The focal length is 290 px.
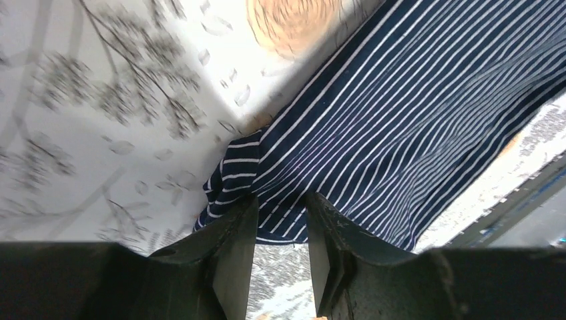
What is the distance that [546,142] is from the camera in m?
0.298

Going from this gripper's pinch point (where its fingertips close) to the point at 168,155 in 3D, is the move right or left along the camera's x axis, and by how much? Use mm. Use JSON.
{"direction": "left", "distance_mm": 45}

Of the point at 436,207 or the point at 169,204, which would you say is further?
the point at 436,207

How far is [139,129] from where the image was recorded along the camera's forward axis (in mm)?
106

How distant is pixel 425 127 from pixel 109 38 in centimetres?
15.9

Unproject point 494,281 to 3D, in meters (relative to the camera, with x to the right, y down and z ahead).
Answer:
(0.023, 0.013, 0.031)

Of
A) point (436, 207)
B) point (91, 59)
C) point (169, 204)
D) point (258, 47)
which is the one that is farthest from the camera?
point (436, 207)

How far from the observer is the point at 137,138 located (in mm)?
108

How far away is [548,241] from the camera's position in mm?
640

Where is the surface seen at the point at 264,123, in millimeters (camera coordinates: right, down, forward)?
(-9, -18, 129)

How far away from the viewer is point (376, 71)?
5.09 inches

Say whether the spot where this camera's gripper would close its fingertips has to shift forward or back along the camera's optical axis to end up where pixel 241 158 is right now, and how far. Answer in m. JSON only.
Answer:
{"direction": "back", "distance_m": 0.024}

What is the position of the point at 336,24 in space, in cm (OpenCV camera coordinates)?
(2.1, -5.7, 11.7)

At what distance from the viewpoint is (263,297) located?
0.218 metres

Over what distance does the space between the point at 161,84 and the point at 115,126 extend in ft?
0.074

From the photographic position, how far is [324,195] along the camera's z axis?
0.535 feet

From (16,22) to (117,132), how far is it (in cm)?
3.9

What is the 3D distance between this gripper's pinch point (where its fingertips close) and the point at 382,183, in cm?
7.1

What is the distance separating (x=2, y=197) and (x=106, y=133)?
0.041 metres

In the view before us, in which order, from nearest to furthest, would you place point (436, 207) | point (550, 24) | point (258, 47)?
1. point (258, 47)
2. point (550, 24)
3. point (436, 207)

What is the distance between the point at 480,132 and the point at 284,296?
0.626 ft

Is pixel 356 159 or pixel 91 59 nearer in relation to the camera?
pixel 91 59

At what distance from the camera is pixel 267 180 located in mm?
136

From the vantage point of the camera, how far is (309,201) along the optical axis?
0.445 ft

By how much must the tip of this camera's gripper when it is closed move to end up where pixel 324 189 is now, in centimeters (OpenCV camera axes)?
(2.4, -0.4, 1.1)

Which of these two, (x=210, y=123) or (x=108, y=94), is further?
(x=210, y=123)

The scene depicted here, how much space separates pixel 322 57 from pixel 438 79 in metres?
0.070
